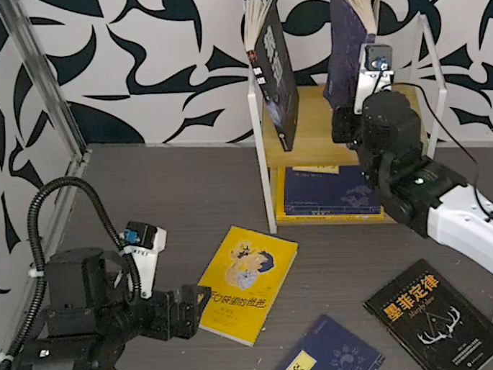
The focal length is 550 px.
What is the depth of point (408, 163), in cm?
66.2
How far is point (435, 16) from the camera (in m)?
1.05
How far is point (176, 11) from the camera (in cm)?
103.0
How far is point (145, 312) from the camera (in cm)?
67.7
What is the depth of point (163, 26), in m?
1.06
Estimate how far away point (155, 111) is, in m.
1.22
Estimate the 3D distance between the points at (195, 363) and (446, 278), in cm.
46.9
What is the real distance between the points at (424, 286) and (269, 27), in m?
0.52
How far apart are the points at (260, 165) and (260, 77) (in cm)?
16.3
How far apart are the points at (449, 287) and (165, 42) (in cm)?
72.3
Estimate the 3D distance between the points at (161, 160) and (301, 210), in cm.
40.5
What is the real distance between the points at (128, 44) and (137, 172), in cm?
30.3
